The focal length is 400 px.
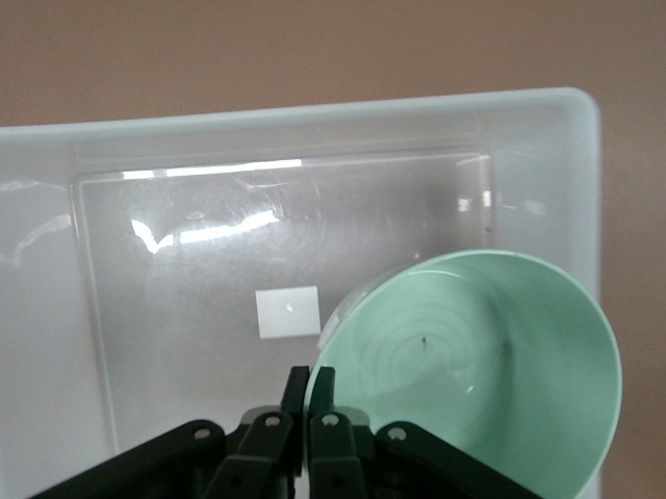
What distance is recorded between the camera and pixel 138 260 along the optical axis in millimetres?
290

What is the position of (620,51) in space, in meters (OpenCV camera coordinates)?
(0.204, -0.145, 0.287)

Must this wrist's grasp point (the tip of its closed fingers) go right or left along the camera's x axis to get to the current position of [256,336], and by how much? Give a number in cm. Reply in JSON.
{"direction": "left", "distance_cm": 4.9}

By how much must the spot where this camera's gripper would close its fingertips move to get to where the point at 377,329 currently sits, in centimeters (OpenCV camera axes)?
(2.9, -2.8, 2.1)

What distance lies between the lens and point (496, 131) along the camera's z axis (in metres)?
0.250

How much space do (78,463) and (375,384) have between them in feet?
0.824

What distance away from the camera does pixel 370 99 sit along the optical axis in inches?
11.22

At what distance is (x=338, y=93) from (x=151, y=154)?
134 mm

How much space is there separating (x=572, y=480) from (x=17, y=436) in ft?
1.162

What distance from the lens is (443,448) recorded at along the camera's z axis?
0.340 feet

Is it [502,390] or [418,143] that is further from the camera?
[418,143]

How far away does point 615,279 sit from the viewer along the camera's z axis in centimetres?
30.3

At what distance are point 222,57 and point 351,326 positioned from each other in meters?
0.214

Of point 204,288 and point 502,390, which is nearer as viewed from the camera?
point 502,390

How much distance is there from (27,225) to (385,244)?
25.0cm

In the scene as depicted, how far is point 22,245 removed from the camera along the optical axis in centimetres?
27.8

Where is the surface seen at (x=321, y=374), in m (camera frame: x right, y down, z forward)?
(-0.006, 0.045, 0.150)

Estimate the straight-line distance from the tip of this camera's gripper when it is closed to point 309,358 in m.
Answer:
0.139

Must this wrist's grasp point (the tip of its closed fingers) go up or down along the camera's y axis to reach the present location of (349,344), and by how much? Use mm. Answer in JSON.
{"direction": "up", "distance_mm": 21}

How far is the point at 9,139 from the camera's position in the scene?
189 millimetres

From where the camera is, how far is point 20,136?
188 mm

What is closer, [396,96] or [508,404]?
[508,404]

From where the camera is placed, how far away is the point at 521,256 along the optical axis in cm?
14.6

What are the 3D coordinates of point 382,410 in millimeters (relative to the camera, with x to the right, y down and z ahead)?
(22, 75, 192)

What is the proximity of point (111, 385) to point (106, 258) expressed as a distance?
0.095 m
